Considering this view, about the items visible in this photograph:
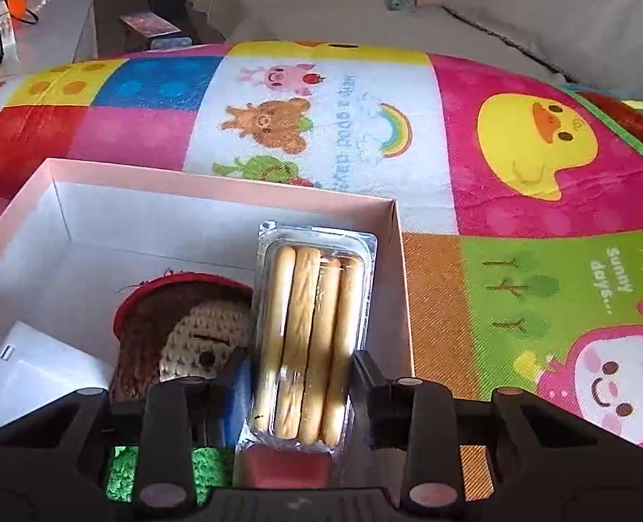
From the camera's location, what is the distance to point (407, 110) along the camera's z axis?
0.361 meters

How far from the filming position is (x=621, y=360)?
0.232 meters

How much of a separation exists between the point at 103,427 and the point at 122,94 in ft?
1.151

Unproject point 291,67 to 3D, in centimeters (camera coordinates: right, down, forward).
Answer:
(-2.5, -17.5, 38.8)

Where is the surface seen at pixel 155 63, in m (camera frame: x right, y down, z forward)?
(-0.156, -0.189, 0.387)

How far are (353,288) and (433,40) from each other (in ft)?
3.261

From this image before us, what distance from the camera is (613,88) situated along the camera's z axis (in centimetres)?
76.6

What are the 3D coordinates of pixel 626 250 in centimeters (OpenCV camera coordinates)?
(22.0, -0.6, 27.9)

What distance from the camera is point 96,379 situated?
15.8cm

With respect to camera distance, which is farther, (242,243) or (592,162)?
(592,162)

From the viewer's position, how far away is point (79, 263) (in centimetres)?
24.8

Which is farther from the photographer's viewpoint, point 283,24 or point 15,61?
point 283,24

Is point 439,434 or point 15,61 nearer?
point 439,434

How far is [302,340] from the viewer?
0.406 ft

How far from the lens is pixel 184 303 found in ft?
0.543

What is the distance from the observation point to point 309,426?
0.122 meters

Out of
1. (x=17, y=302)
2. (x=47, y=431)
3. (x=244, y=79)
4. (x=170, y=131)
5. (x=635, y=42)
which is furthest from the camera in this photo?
(x=635, y=42)

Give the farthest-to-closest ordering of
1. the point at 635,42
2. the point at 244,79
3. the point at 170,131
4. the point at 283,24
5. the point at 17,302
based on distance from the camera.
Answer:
the point at 283,24 > the point at 635,42 > the point at 244,79 > the point at 170,131 > the point at 17,302

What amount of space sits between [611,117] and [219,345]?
1.343ft

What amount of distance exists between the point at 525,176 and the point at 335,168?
15.3 cm

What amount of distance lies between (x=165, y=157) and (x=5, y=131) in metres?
0.165

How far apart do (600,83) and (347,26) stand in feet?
1.889

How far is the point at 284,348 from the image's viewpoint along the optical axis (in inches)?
4.88
